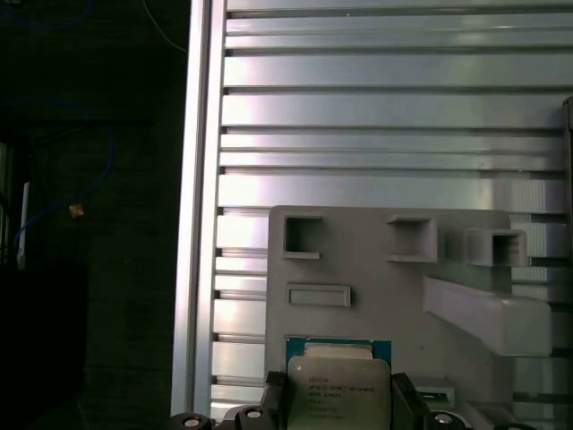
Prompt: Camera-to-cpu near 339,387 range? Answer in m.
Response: Close to 0.124 meters.

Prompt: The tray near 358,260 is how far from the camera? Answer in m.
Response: Estimated at 0.320 meters.

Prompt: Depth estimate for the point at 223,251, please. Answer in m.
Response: Estimated at 0.340 meters.

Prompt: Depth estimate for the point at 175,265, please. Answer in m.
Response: That's 1.162 meters.

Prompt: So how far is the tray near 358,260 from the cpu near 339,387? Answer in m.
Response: Roughly 0.202 meters.

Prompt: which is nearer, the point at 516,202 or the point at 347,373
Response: The point at 347,373 is nearer the lens.

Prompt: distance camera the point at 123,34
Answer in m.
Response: Its depth is about 1.226 meters.

